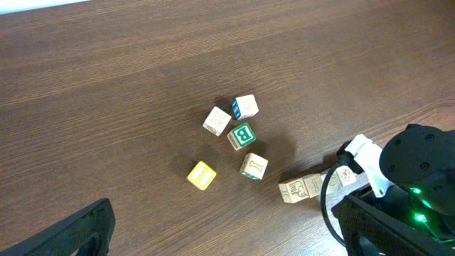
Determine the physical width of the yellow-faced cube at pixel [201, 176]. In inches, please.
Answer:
1.1
